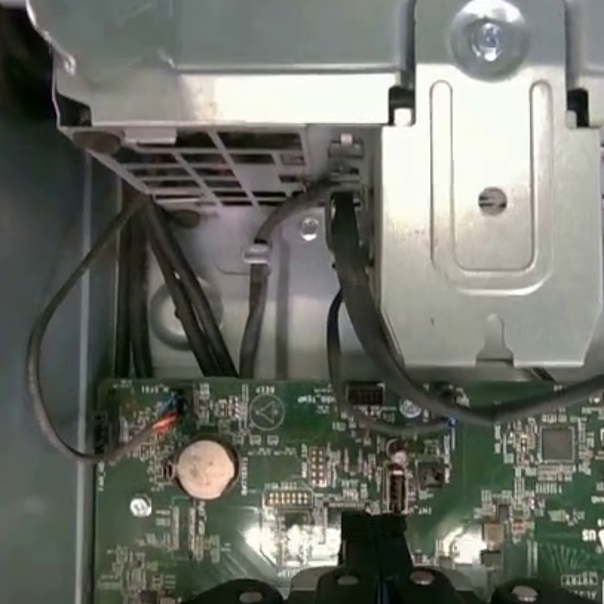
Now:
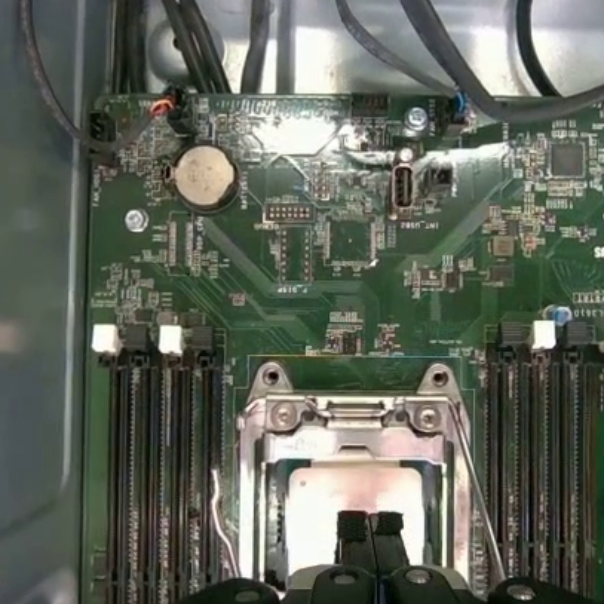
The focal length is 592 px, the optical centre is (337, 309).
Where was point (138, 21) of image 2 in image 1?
[140, 290]
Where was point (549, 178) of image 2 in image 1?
[539, 463]
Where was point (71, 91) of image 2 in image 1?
[76, 392]
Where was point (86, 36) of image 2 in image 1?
[90, 327]
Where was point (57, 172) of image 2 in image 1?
[63, 483]
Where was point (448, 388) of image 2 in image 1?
out of view
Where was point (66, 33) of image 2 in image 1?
[70, 342]
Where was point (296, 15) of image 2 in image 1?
[293, 282]
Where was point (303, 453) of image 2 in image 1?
out of view
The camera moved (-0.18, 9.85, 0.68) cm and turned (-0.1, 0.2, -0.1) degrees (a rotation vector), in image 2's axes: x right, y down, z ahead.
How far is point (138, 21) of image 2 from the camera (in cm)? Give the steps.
Match in image 1: (140, 290)
Lens distortion: small
Corrected for the turn = (140, 290) rotated by (0.1, -0.2, 0.1) degrees = (138, 289)
Parallax in y = 289 - 21 = 268 px
Pixels from centre = 289 - 309 = -20 px
Depth = (focal length · move down - pixels from centre · move ahead) / parallax = (592 · 9.85 - (-20) · 0.68) / 268 = (5831.2 - (-13.6)) / 268 = 5844.8 / 268 = 21.8 cm
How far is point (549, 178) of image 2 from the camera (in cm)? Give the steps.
Match in image 1: (539, 463)
Lens distortion: small
Corrected for the turn = (539, 463) rotated by (0.1, -0.2, 0.1) degrees = (536, 462)
Parallax in y = 462 - 178 = 284 px
Pixels from centre = 462 - 309 = 153 px
Depth = (focal length · move down - pixels from centre · move ahead) / parallax = (592 · 9.85 - 153 · 0.68) / 284 = (5831.2 - 104.04) / 284 = 5727.16 / 284 = 20.2 cm
